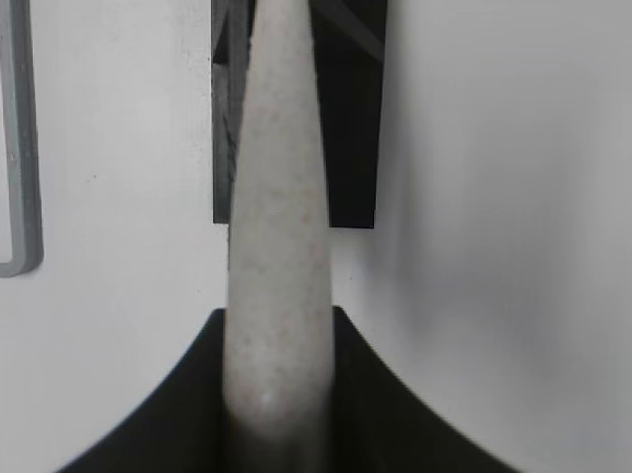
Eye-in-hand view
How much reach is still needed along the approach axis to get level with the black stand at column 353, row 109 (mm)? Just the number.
137
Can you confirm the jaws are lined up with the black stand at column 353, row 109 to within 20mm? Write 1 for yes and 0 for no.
0
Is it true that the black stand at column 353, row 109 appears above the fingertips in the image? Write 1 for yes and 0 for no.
1
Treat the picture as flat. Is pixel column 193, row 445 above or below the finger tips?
below
